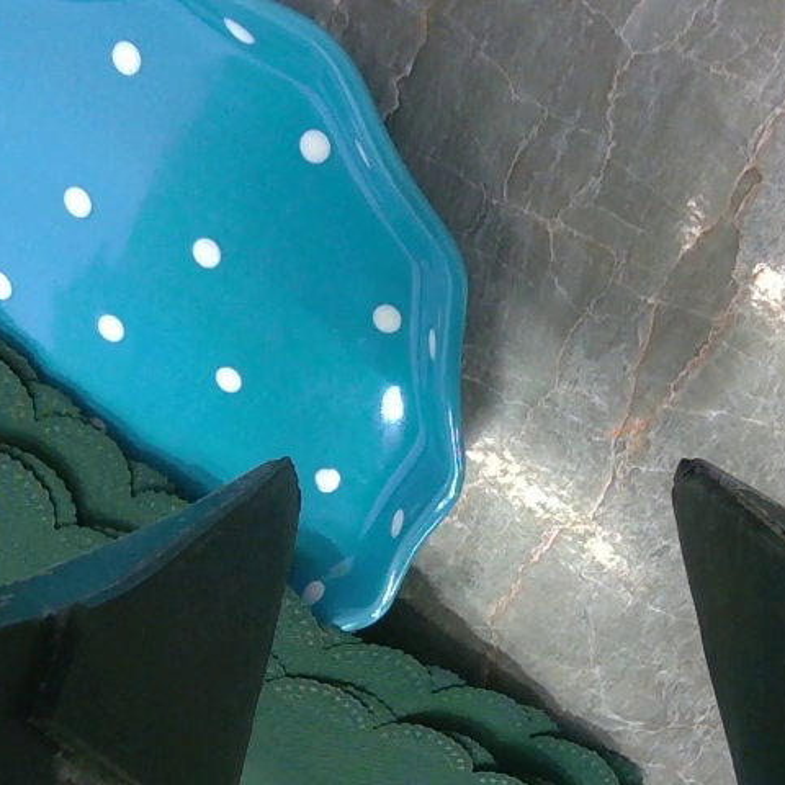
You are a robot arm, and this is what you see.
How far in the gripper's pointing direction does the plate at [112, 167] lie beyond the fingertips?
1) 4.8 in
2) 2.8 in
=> 2)
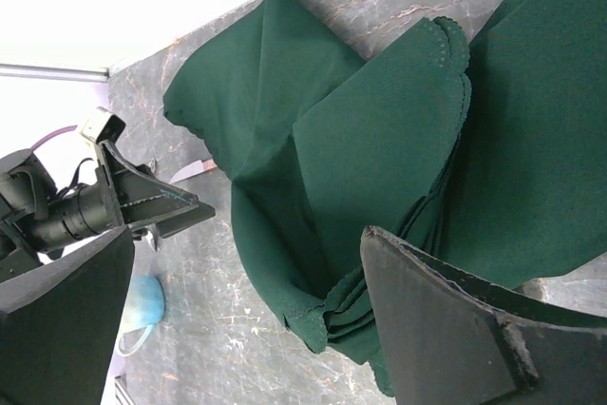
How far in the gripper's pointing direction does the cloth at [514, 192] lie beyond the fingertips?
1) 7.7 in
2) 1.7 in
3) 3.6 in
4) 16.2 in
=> 2)
